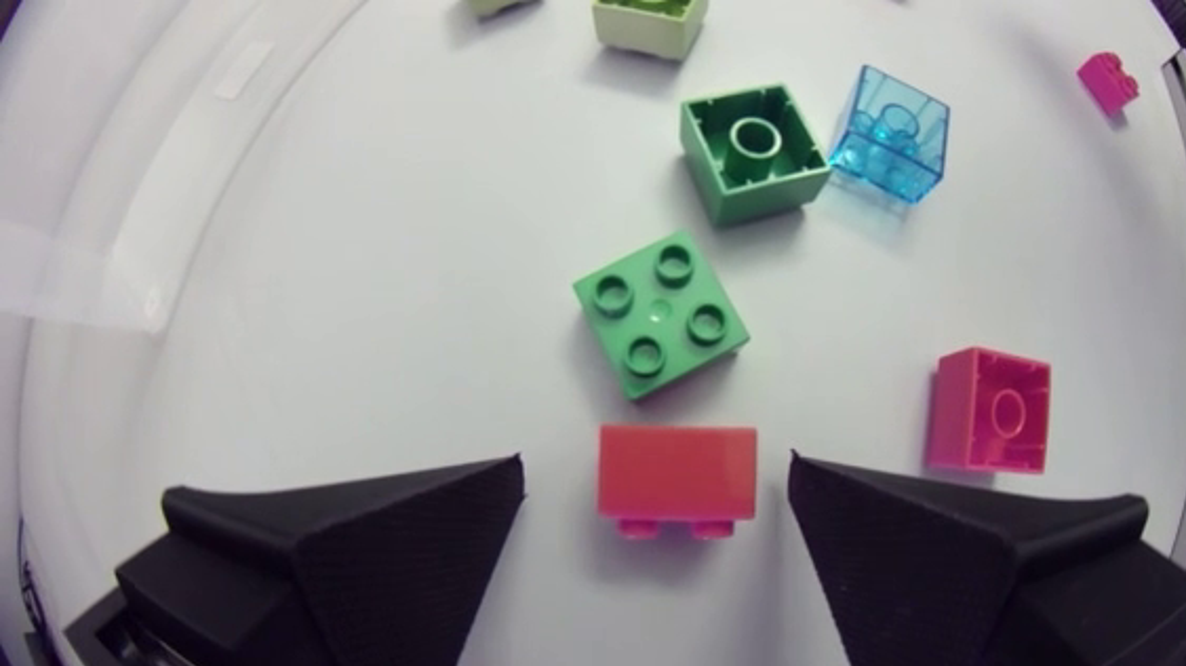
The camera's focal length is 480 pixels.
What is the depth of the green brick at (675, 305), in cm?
11.3
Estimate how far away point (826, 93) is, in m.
0.143
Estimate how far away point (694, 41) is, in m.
0.143
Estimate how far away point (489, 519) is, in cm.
9.0
